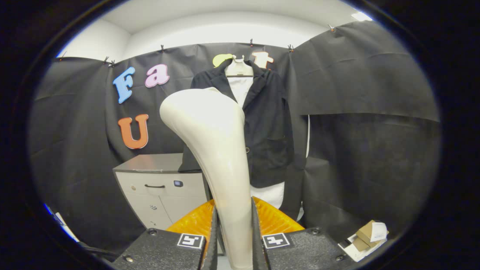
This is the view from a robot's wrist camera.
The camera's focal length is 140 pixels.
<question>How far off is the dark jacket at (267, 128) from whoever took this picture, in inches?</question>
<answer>23.5 in</answer>
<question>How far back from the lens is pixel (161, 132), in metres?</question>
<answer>0.953 m</answer>
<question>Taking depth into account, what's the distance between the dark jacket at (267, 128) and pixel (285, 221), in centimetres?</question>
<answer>53.4 cm</answer>
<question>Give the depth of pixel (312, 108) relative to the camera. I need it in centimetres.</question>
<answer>94.6 cm</answer>
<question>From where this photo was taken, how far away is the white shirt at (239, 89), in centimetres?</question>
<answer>58.7 cm</answer>
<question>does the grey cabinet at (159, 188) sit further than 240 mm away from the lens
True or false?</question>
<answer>true</answer>
